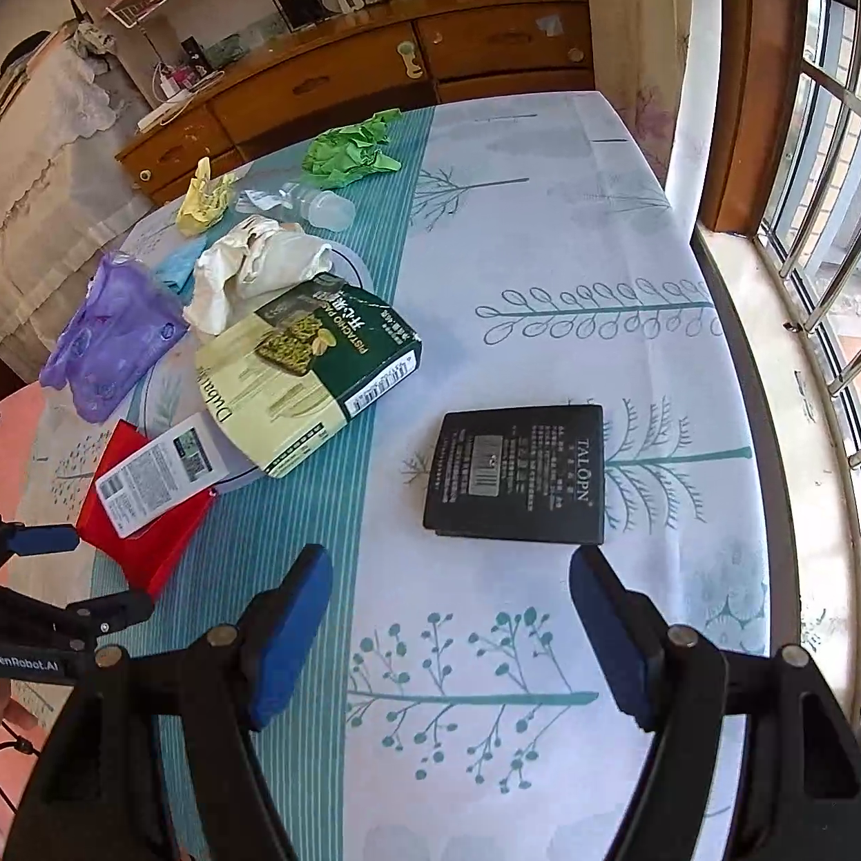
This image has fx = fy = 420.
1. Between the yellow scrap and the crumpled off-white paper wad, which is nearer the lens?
The closer one is the crumpled off-white paper wad.
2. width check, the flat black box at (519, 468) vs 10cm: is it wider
Nope.
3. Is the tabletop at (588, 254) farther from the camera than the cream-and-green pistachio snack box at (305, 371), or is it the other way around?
It's the tabletop.
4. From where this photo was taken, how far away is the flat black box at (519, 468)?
Approximately 16.8cm.
